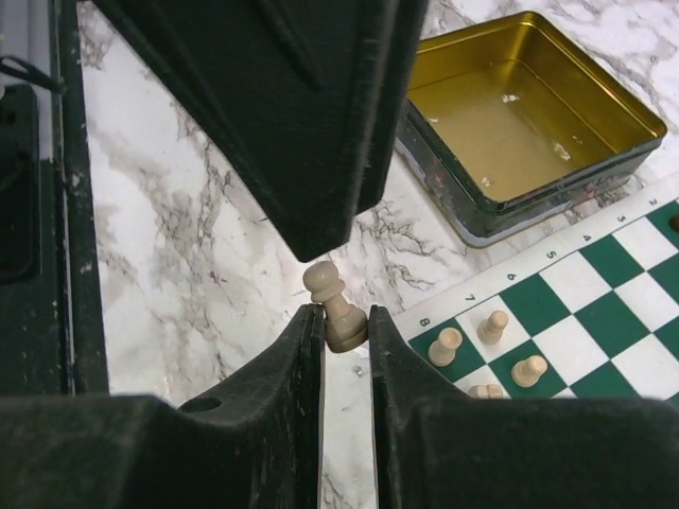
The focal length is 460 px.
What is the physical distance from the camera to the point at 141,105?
1.353 ft

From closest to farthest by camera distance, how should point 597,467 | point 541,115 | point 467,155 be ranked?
1. point 597,467
2. point 467,155
3. point 541,115

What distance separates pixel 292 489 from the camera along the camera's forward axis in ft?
0.247

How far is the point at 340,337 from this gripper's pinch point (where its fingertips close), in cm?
1.0

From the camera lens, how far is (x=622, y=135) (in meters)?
0.367

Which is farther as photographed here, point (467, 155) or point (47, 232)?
point (467, 155)

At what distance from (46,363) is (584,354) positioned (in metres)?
0.342

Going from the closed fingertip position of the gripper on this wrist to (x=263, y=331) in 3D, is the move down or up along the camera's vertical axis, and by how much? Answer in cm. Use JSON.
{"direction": "down", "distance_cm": 3.0}

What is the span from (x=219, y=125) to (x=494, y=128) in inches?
14.00

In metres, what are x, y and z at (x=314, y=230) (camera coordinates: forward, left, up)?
(0.097, 0.005, 0.005)

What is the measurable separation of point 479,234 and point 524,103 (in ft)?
0.562

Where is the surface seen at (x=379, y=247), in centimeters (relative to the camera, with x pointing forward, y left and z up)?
(33.7, -2.9, 0.5)

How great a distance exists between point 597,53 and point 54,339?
0.545 meters

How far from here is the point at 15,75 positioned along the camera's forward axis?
388 mm

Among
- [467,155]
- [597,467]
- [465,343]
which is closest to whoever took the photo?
[597,467]

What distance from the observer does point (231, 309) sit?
31.2 cm

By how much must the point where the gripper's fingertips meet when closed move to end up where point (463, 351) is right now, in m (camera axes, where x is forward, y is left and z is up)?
(0.146, -0.078, -0.043)

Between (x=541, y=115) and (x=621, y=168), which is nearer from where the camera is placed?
(x=621, y=168)

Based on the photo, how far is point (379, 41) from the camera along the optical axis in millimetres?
78

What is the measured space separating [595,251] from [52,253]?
39.3cm

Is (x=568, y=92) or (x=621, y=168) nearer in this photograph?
(x=621, y=168)

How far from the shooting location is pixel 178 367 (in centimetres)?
29.2

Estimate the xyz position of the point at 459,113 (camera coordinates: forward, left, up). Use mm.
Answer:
(405, -107, 125)

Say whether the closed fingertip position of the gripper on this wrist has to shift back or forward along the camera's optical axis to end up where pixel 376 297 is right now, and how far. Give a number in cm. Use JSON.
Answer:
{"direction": "forward", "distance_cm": 16.7}

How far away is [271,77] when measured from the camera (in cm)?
8.3

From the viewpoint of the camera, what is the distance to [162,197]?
360 millimetres

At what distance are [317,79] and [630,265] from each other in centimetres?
33.1
